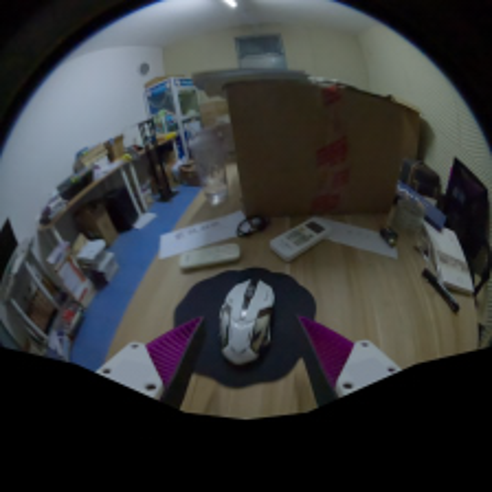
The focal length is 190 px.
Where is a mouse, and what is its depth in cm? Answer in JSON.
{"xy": [247, 310], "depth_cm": 23.8}
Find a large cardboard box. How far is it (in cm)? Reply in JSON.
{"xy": [304, 148], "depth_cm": 33.2}
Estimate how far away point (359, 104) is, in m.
0.248
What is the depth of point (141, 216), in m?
2.048
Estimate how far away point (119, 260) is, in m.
1.481
